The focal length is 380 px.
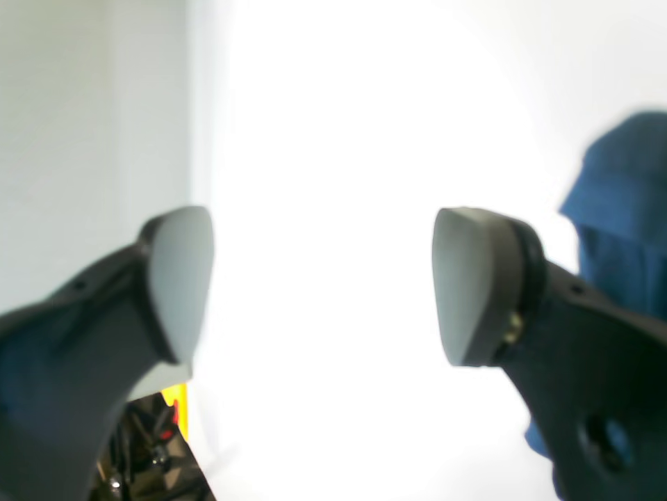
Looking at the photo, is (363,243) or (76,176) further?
(76,176)

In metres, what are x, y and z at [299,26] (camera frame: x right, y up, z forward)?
(-0.028, 0.182, 0.308)

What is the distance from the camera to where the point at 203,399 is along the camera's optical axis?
0.68 metres

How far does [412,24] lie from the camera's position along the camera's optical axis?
0.22 meters

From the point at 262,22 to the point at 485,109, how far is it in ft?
0.83

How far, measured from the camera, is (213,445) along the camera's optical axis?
0.68m

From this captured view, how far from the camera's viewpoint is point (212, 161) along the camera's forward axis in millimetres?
479

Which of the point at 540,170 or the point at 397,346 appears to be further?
the point at 397,346

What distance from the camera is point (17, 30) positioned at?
1.293 feet

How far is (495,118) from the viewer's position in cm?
19.3

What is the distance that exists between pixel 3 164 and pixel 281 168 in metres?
0.33

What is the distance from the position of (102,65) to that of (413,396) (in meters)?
0.49

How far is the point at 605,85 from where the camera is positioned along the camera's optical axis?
15.5 cm

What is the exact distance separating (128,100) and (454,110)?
429mm

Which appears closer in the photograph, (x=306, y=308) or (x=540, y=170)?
(x=540, y=170)

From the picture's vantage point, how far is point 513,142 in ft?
0.62

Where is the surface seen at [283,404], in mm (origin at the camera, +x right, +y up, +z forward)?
(-57, -176, 429)
